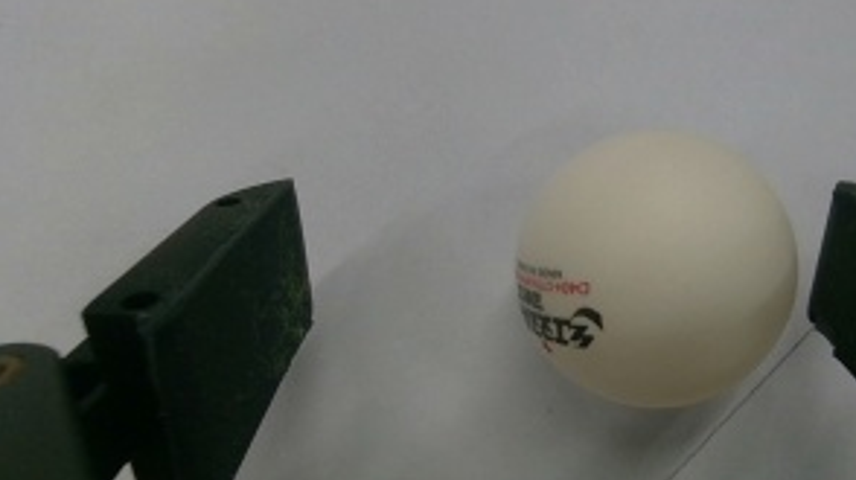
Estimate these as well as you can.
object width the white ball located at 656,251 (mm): 37
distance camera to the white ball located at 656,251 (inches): 3
